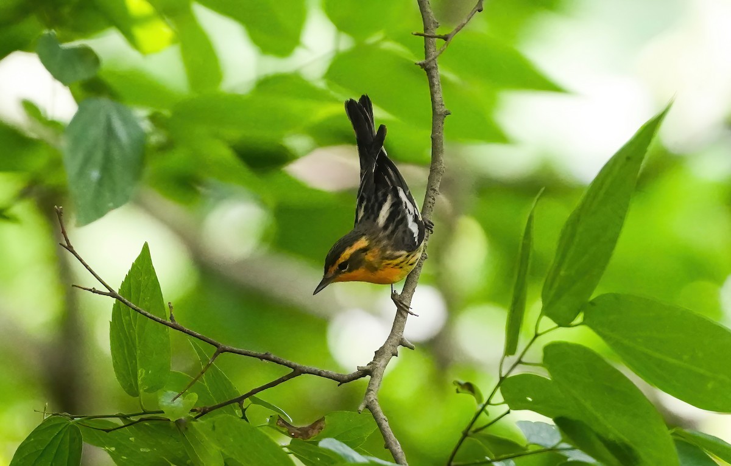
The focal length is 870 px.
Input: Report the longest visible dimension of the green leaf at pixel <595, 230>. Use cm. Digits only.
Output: 12.0
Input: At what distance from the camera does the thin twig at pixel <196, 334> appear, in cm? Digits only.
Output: 49.1
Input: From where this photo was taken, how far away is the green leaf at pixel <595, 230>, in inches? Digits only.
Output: 17.1
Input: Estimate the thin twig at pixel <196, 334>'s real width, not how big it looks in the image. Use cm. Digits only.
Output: 0.4
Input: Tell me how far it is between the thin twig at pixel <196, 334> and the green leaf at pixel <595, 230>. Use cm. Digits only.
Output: 22.4
